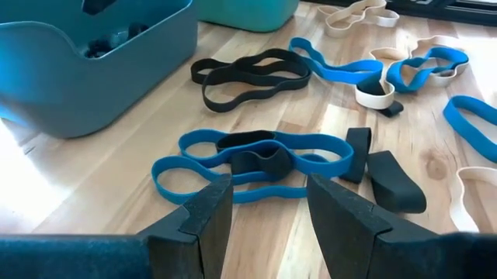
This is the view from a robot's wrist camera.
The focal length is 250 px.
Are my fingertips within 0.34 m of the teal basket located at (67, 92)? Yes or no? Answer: yes
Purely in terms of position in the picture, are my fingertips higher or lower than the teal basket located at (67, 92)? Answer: lower
